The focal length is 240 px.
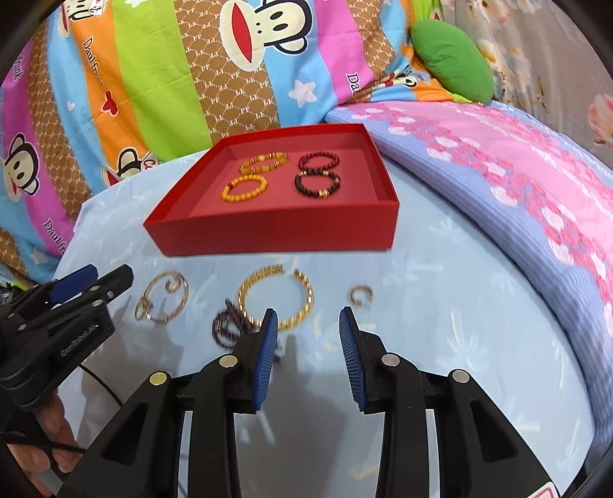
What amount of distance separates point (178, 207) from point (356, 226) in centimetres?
21.3

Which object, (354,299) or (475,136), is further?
(475,136)

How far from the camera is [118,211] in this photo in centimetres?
35.5

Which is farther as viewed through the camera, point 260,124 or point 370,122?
point 260,124

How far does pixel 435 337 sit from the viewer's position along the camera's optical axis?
0.465 feet

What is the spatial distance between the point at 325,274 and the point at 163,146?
44.4cm

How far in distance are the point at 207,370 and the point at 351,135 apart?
0.37m

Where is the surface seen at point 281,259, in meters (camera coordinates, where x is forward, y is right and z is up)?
(0.210, -0.024, -0.002)

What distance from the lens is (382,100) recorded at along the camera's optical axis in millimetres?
466

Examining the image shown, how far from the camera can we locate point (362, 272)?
0.625 ft

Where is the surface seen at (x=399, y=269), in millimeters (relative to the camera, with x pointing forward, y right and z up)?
(188, 76, -10)

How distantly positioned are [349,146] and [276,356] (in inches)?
13.15

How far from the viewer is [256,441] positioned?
0.362ft

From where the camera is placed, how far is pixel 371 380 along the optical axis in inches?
2.80

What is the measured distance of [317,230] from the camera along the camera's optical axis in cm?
19.0

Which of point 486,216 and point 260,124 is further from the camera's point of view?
point 260,124

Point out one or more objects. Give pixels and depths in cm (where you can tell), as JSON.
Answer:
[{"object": "thick gold open bangle", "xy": [275, 302]}, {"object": "small ring", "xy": [360, 295]}, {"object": "thin gold bangle", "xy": [162, 301]}, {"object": "green cushion", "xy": [452, 61]}, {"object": "pink flowered blanket", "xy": [516, 172]}, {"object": "red box", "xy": [275, 230], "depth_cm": 19.4}]

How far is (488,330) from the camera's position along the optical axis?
0.440ft
